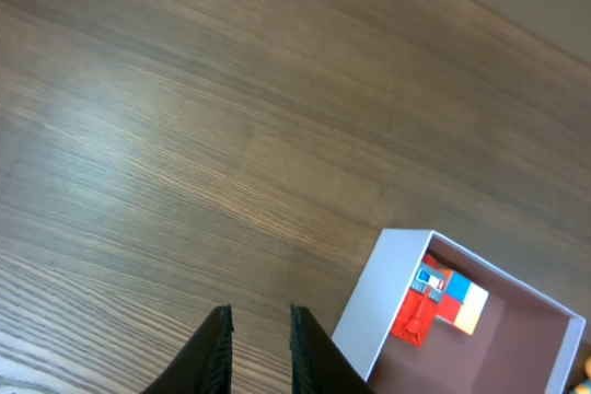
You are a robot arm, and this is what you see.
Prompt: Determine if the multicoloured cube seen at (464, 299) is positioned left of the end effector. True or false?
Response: False

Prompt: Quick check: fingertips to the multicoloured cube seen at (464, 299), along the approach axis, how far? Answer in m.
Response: Approx. 0.212 m

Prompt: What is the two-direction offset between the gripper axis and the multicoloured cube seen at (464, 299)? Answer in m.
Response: Right by 0.208 m, down by 0.183 m

